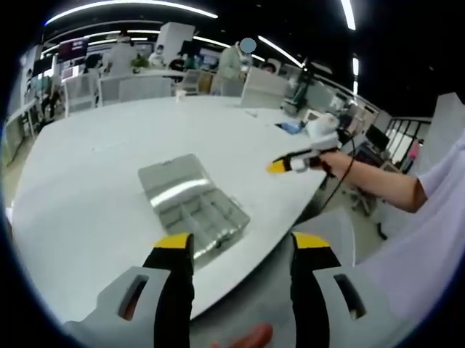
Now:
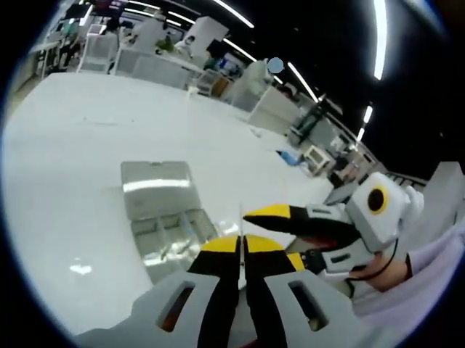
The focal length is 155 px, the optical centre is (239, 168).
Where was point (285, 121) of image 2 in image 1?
[277, 95]
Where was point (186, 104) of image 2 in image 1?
[178, 108]
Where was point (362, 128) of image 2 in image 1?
[355, 82]
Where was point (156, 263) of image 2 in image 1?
hidden
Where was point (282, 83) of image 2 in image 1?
[265, 60]
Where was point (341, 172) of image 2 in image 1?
[348, 129]
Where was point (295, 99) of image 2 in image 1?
[282, 72]
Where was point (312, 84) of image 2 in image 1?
[293, 53]
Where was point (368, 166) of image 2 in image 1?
[372, 117]
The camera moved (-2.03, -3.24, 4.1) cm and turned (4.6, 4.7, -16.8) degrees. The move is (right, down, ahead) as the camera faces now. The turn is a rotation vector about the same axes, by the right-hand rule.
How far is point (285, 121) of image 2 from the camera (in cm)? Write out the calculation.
Match in image 1: (277, 95)
Lens distortion: too large to triangulate
Depth: about 153.6 cm
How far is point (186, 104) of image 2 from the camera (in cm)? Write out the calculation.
Match in image 1: (178, 108)
Lens distortion: too large to triangulate
Depth: about 84.6 cm
